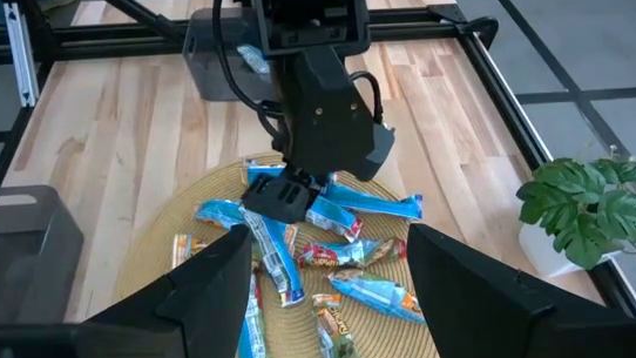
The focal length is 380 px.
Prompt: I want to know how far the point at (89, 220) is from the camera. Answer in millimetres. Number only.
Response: 464

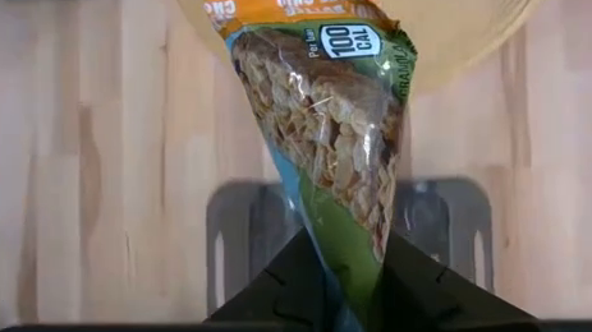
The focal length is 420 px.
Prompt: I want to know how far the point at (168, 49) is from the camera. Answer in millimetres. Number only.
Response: 390

